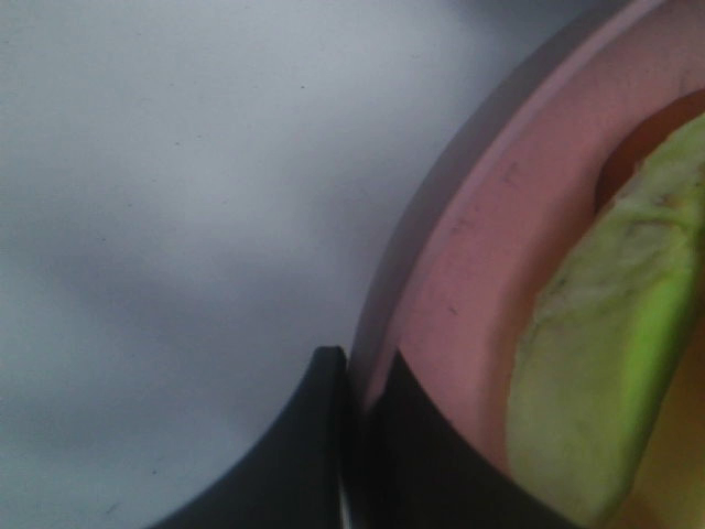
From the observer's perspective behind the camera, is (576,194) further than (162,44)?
No

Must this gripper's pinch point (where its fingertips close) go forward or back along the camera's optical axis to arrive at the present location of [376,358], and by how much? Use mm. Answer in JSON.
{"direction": "back", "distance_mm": 20}

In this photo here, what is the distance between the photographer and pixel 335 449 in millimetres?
84

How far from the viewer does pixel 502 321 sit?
124mm

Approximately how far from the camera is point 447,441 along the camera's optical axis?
0.080 m

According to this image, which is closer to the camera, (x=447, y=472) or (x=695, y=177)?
(x=447, y=472)

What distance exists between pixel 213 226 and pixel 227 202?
0.42 inches

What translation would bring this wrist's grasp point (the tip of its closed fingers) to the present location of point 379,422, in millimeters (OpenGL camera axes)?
(4, 3, 32)

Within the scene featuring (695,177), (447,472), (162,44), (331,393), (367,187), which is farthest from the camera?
(367,187)

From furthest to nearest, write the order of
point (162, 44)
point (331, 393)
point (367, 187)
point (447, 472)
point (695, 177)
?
point (367, 187) > point (162, 44) > point (695, 177) > point (331, 393) > point (447, 472)

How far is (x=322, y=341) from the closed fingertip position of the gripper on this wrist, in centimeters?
12.2

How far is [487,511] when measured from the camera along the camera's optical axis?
0.062 metres

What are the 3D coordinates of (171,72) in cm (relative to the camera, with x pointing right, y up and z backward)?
(-6.1, 5.7, -18.5)

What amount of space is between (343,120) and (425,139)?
0.120ft

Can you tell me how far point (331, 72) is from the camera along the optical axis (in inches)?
7.99

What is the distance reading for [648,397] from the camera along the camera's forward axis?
115mm

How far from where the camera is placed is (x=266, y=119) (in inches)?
7.90

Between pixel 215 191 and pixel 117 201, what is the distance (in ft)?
0.109

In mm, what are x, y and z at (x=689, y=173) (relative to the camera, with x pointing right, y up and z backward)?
(69, 14, -115)

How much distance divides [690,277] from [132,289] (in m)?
0.177

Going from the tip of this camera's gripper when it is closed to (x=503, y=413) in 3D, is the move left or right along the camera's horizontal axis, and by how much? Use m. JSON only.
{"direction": "right", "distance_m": 0.035}

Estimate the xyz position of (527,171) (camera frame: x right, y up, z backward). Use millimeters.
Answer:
(36, 15, -114)

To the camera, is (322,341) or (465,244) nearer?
(465,244)

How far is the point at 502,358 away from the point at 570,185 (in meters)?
0.042

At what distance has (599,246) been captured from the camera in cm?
12.0

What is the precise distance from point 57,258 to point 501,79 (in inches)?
7.18

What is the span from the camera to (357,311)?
241 millimetres
